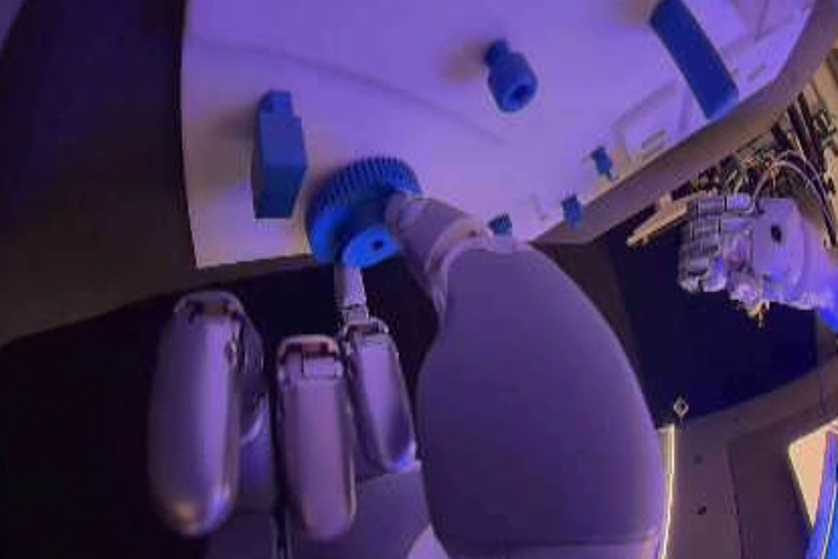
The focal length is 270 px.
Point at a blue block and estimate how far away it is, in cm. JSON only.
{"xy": [280, 152], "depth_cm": 5.9}
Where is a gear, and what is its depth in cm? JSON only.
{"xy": [361, 209], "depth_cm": 11.2}
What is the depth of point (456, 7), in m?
0.050
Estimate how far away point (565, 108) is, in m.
0.108
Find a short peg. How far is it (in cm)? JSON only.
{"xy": [511, 73], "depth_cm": 6.0}
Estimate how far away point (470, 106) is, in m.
0.088
